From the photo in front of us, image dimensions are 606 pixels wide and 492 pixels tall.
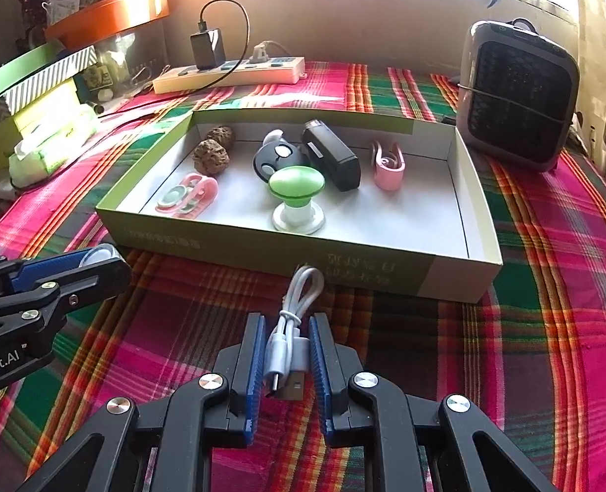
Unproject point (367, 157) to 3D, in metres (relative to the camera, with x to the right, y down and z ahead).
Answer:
(0.055, -0.073, 0.242)

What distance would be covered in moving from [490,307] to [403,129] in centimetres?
15.5

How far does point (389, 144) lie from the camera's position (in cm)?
24.0

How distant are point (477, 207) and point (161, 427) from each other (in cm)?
19.0

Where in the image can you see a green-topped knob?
(296, 184)

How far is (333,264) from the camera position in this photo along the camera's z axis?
14.8 cm

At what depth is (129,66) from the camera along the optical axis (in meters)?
0.46

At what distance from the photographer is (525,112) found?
197 millimetres

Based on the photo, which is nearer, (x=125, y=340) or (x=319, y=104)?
(x=125, y=340)

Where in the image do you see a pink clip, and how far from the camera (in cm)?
(387,166), 21.5 cm

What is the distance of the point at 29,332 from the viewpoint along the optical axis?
0.213ft

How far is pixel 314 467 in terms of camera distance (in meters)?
0.10

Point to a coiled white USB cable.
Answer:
(293, 335)

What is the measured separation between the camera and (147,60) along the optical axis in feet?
1.64

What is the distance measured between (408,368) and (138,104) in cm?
51.7

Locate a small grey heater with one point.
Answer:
(518, 94)

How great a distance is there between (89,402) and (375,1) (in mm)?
664

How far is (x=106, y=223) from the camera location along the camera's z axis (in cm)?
17.1

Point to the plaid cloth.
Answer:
[557,309]

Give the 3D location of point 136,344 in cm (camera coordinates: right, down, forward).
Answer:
(-9.0, 5.4, 14.1)

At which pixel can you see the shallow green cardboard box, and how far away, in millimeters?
[285, 255], 152 millimeters

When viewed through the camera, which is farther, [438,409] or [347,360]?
[347,360]

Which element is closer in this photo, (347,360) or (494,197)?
(347,360)
